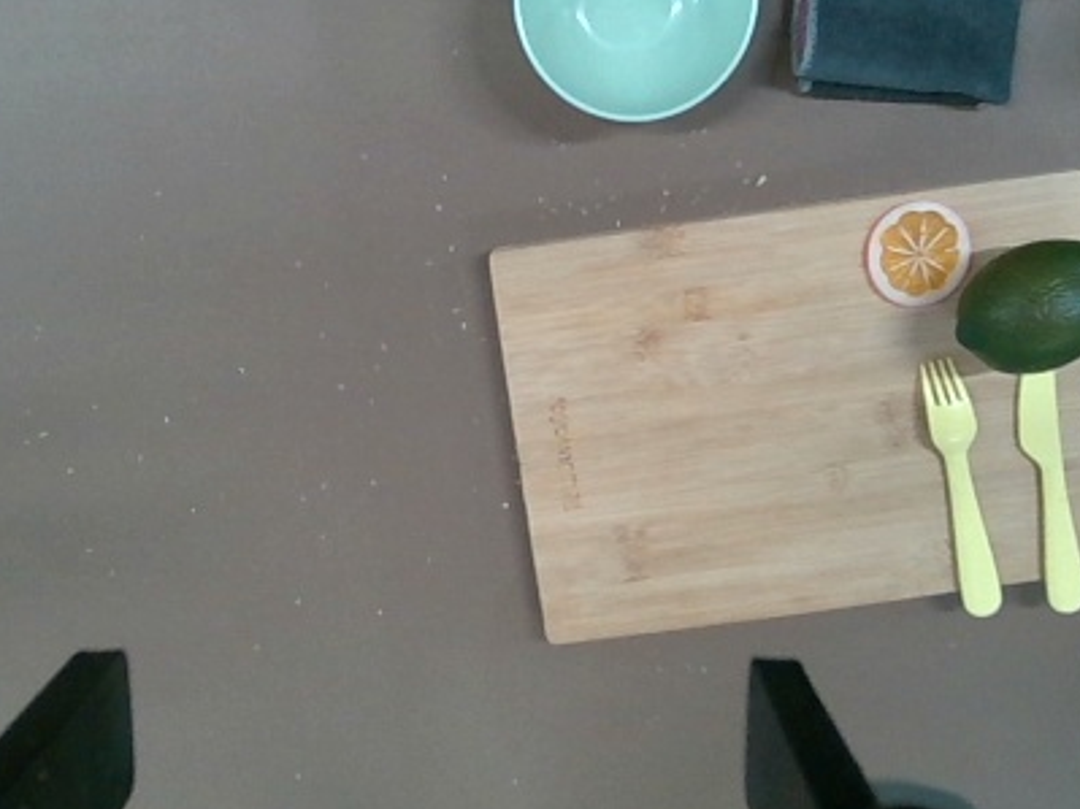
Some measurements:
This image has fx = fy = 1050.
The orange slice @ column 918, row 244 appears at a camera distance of 22.3 inches.
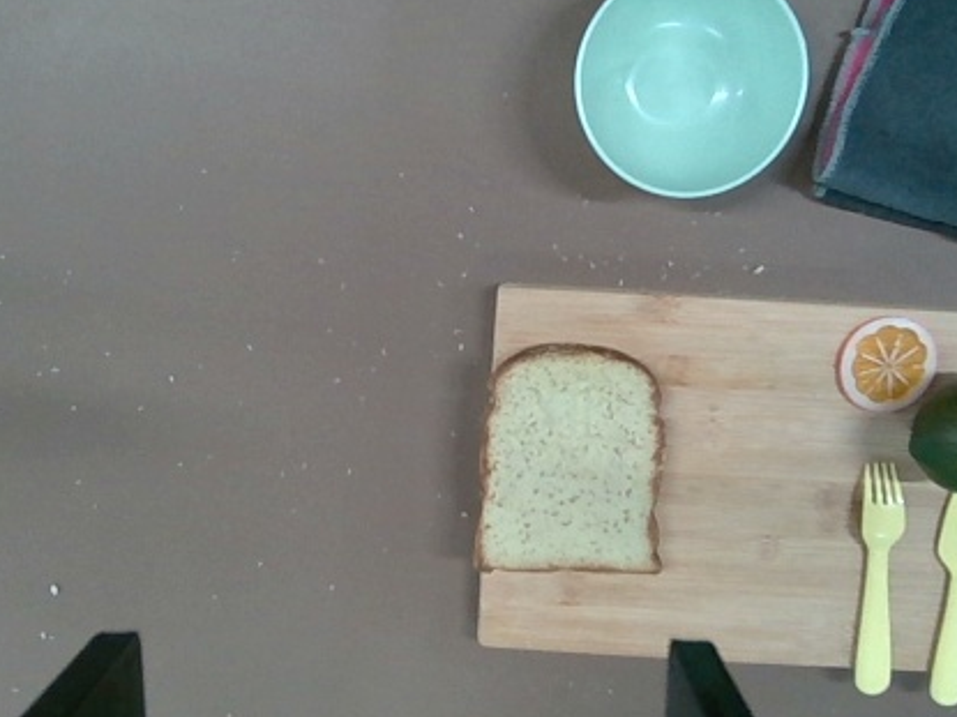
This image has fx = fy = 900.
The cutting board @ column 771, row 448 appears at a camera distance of 21.3 inches.
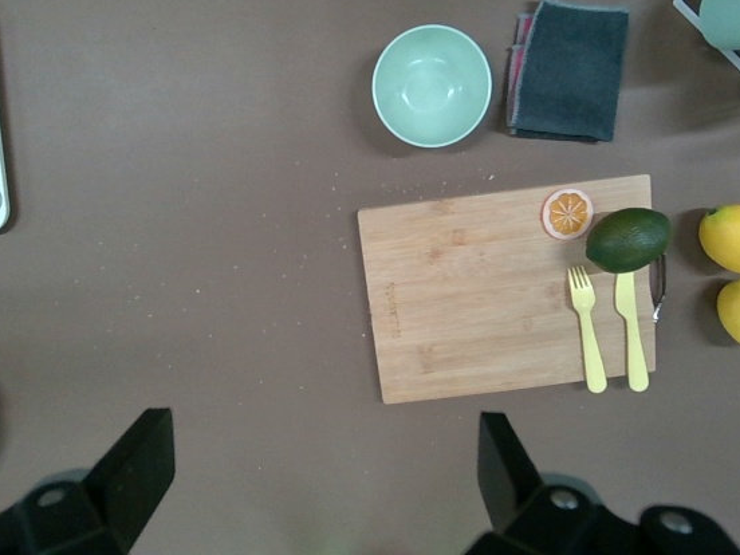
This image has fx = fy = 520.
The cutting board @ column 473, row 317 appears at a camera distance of 23.6 inches.
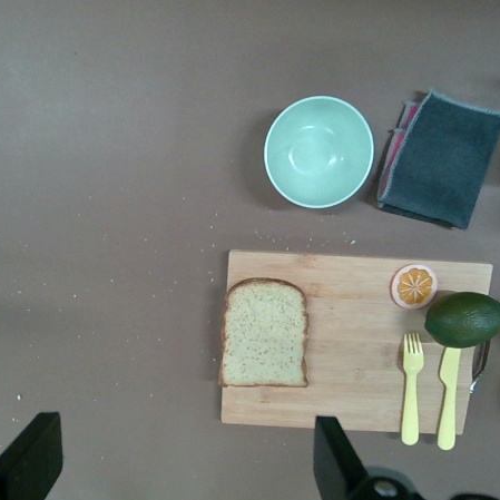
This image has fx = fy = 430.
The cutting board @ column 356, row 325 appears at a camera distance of 21.6 inches.
